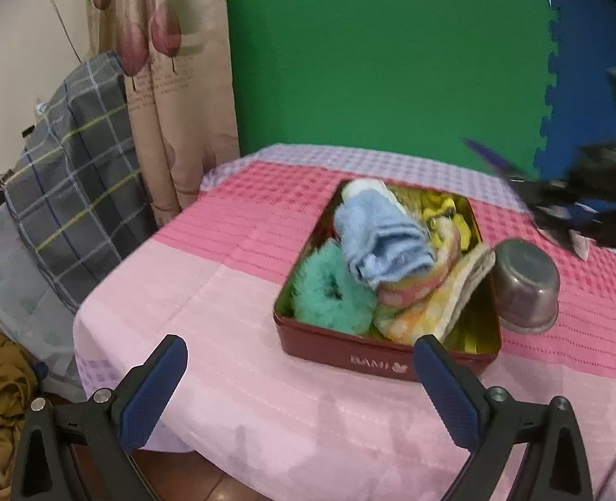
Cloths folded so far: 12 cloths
Input: Report the depth value at point <300, 197>.
Output: 416 mm
Input: Distance between point <310, 215> and the red tin at pixel <383, 358> please
Output: 241 mm
Input: How far away does the red tin at pixel <383, 358> sit from the point where this was shot?
Output: 172 mm
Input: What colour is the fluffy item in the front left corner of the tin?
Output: Turquoise green
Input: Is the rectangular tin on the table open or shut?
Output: Open
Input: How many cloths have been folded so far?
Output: 12 cloths have been folded so far.
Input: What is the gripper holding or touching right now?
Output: Nothing
Input: Depth estimate for point <116, 62>, please.
Output: 485 mm
